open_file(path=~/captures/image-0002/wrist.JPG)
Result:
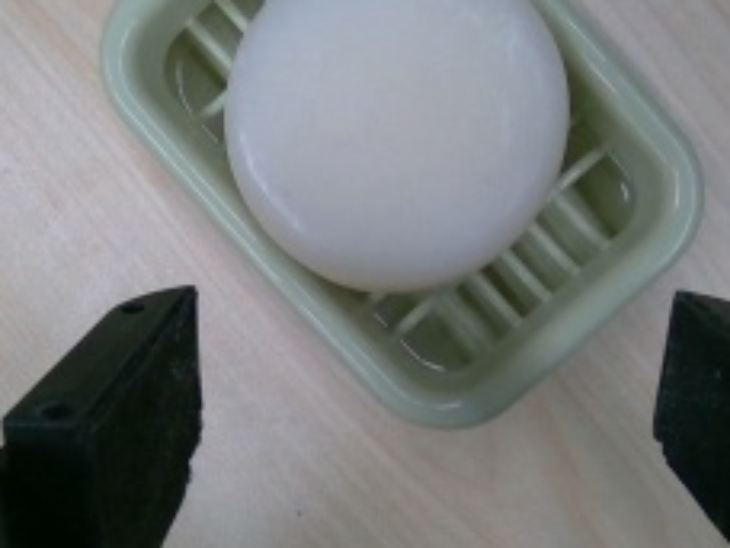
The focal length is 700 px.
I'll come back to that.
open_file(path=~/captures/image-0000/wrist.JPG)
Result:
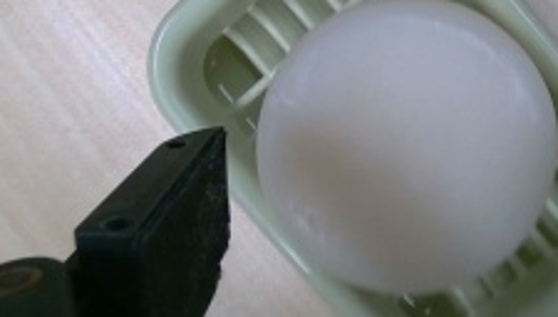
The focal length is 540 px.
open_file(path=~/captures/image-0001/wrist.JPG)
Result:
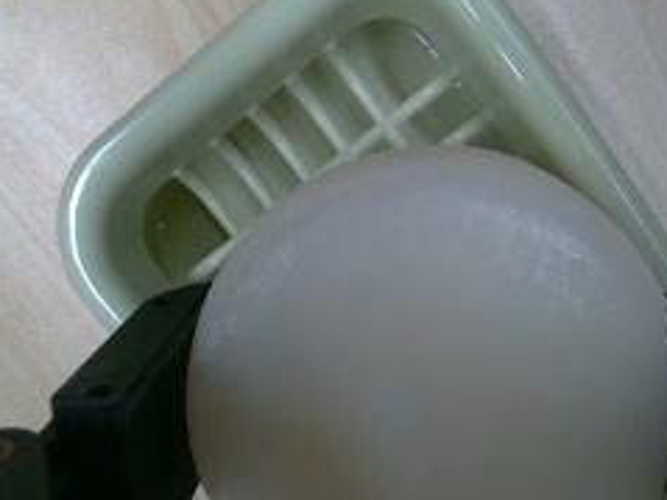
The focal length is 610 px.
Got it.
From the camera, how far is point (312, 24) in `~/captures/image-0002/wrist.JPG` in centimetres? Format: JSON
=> {"answer_cm": 12.7}
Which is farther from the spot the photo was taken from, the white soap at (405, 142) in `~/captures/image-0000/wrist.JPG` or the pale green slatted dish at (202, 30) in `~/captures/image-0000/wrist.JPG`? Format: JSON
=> {"answer": "pale green slatted dish"}
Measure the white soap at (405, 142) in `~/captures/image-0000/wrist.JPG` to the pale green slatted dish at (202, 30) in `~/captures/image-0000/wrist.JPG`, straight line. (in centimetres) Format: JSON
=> {"answer_cm": 6.0}
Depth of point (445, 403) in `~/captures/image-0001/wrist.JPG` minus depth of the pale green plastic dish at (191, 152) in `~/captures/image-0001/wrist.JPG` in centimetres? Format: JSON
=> {"answer_cm": -3.4}
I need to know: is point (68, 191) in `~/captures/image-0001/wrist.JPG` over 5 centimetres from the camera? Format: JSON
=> {"answer": true}
